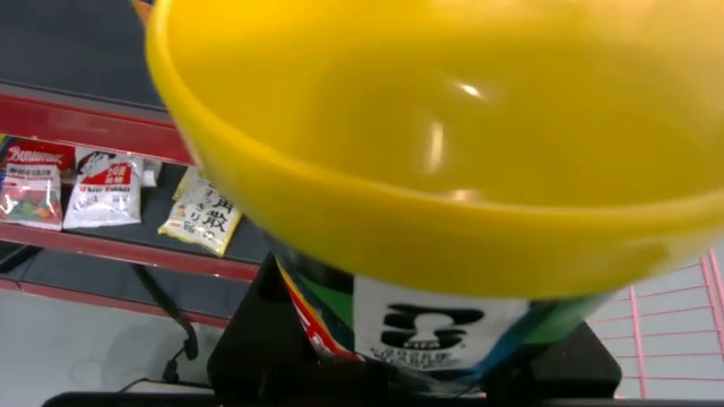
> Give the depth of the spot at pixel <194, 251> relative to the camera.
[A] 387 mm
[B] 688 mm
B
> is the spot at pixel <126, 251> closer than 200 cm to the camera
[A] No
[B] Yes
B
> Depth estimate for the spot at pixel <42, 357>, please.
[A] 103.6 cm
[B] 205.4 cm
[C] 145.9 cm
A
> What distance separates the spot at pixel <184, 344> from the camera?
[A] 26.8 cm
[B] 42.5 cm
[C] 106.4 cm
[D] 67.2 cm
C
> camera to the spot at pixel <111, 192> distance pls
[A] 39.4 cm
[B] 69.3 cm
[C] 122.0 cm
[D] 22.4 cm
B
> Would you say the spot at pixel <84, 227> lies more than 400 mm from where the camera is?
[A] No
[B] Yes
B
